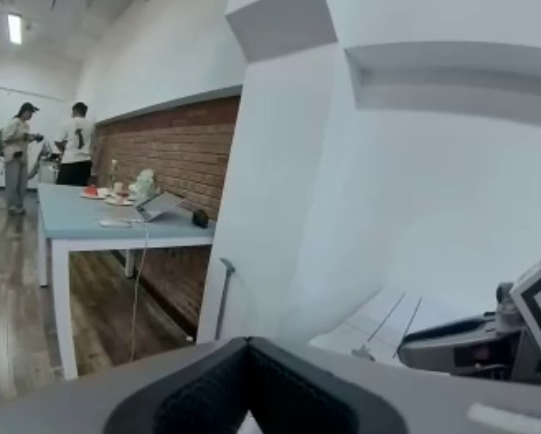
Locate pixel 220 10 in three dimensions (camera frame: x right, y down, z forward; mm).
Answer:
(-275, -1220, 1204)

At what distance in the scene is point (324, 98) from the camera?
2.397 feet

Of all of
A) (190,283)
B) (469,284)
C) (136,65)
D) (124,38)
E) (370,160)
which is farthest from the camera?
(124,38)

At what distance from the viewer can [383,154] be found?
80.9 centimetres

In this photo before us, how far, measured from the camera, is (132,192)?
65.44 inches

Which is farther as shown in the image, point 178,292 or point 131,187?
point 131,187

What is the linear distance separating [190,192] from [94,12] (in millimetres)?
3574

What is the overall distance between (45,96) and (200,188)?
4.788 m

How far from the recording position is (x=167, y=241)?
0.936 meters

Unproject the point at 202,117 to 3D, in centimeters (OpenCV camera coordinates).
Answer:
(-42.3, -62.5, 146.4)

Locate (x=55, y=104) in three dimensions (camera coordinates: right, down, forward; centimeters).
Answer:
(-410.1, -220.8, 357.4)

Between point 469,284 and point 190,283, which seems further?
point 190,283

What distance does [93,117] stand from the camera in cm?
275.6

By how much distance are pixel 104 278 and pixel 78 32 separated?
4.195 meters

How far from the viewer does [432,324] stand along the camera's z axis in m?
0.522

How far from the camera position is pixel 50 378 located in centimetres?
76.2

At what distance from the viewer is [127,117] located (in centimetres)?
218.7

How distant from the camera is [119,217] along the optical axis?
929mm

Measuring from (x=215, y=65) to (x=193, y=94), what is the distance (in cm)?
21.5

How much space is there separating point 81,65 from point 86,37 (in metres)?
0.812

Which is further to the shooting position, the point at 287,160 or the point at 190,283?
the point at 190,283

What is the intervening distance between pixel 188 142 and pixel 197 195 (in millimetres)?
376

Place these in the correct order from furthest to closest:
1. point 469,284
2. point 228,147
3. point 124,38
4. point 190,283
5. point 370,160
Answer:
point 124,38
point 190,283
point 228,147
point 370,160
point 469,284
